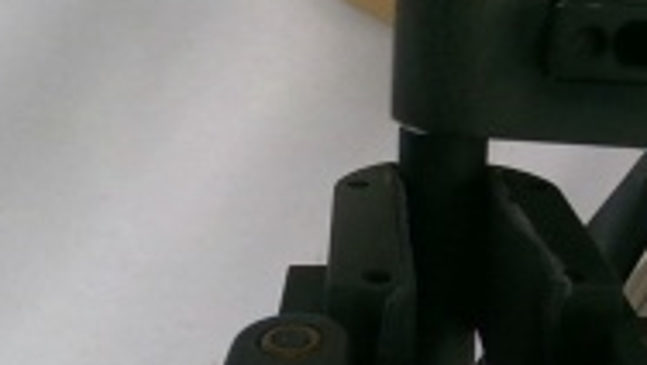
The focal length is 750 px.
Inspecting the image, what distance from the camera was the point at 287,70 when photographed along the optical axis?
24.0 cm

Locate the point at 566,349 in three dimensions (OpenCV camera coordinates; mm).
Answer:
(25, 18, 76)

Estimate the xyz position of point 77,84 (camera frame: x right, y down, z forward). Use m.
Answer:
(-0.071, -0.028, 0.225)

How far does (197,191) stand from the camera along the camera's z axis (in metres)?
0.24

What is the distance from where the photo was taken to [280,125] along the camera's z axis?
241mm

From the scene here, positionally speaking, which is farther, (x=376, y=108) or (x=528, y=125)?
(x=376, y=108)

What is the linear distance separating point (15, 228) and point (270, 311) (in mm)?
81

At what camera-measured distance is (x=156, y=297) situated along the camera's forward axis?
23.9cm

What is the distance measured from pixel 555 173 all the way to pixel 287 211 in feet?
0.33

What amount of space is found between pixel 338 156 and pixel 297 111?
0.02 metres

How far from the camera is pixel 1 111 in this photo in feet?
0.73

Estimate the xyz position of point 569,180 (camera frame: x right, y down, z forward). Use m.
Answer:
(0.092, -0.001, 0.271)

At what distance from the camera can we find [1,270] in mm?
227

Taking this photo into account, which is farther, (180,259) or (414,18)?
(180,259)

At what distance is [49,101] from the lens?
0.734 feet

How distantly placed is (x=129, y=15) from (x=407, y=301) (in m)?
0.17

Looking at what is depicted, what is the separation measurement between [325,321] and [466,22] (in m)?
0.03

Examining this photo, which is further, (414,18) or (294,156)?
(294,156)

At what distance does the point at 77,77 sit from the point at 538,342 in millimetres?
180

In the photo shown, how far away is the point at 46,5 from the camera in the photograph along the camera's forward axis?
0.22 metres

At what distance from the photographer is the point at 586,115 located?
0.07m
